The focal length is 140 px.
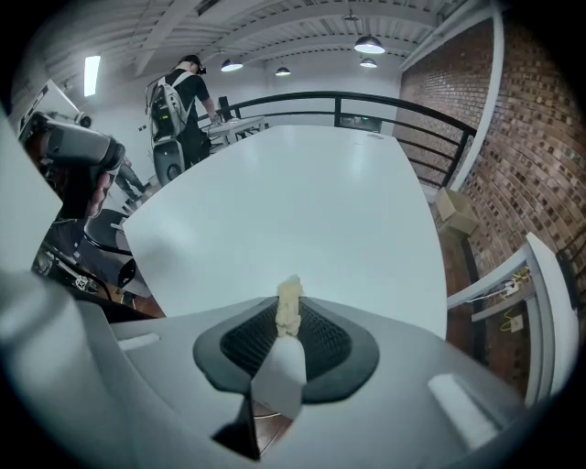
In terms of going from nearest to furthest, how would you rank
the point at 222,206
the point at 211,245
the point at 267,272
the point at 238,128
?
the point at 267,272
the point at 211,245
the point at 222,206
the point at 238,128

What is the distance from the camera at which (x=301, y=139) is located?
41.1cm

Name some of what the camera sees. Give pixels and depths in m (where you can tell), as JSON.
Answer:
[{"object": "tabletop", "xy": [302, 212], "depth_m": 0.181}, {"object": "tissue", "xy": [290, 307]}, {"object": "black railing", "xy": [366, 100]}, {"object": "backpack", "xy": [166, 114]}]

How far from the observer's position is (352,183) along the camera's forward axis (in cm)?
21.8

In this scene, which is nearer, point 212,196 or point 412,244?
point 412,244

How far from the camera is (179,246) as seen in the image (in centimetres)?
15.5

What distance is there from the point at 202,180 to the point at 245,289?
0.945 ft

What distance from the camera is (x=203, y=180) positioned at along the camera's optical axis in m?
0.28

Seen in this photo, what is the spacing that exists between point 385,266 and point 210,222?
22.5 centimetres

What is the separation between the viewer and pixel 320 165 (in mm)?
270

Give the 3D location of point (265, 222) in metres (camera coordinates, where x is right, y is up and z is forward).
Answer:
(-0.033, 0.010, 0.173)

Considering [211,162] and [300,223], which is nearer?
[300,223]

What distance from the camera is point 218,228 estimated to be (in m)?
0.17

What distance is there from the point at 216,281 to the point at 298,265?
82mm

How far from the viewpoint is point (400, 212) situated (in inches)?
6.55

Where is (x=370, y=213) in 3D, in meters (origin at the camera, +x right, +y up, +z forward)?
(0.105, 0.022, 0.169)

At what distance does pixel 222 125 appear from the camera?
1.16 m

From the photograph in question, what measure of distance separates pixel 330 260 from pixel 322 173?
0.592ft
